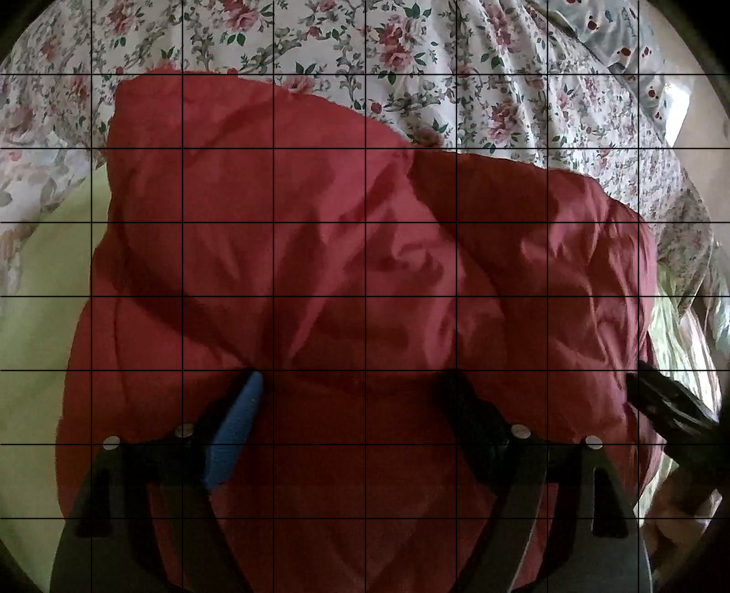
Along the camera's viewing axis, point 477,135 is 25.1cm out.
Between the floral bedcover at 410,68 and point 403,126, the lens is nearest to the floral bedcover at 410,68.
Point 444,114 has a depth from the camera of 23.2cm.
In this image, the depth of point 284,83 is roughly 20.2cm.
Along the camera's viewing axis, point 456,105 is 22.3cm out.
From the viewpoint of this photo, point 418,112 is 23.2cm away.
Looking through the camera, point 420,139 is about 25.8cm away.
